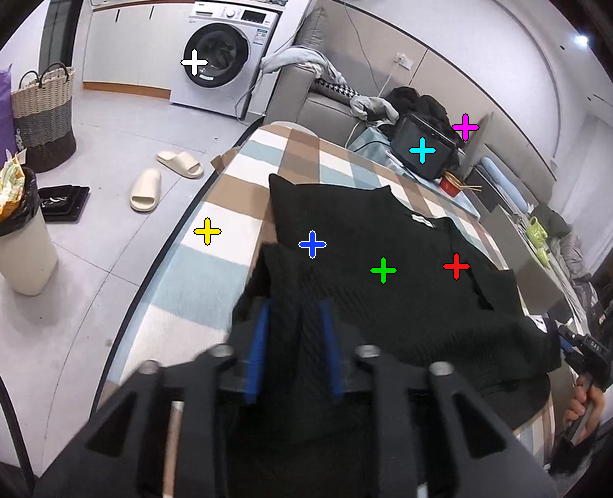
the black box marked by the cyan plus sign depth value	97.8 centimetres
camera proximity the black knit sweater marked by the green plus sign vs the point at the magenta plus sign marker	the black knit sweater marked by the green plus sign
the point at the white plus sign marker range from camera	142.0 centimetres
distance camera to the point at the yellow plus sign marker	24.4 centimetres
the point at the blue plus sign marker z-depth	26.9 centimetres
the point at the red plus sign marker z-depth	38.6 centimetres
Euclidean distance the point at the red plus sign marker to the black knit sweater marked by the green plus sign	20.2 centimetres
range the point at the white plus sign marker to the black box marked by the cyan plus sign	181.7 centimetres
